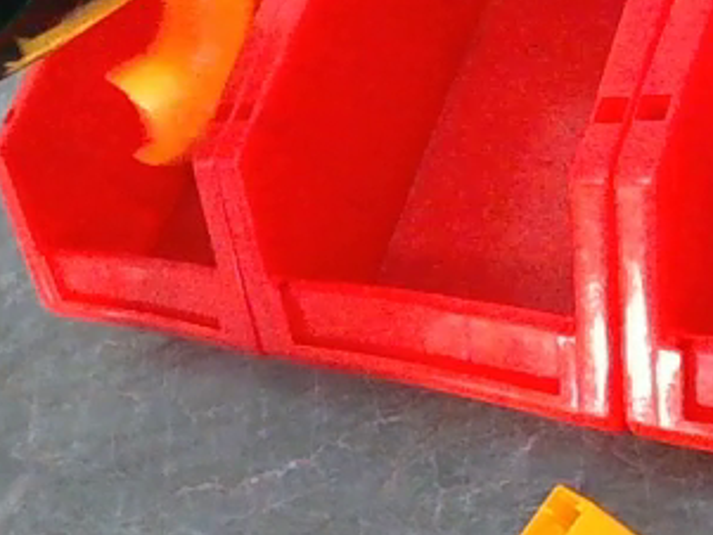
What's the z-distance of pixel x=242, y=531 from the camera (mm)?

About 305 millimetres.

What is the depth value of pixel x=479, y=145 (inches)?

About 12.7 inches.

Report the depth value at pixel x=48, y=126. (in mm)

About 355 millimetres.

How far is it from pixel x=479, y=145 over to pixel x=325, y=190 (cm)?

About 6.2 centimetres.

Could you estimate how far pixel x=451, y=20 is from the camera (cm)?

About 33.9 centimetres.

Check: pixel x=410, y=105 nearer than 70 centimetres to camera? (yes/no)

Yes.

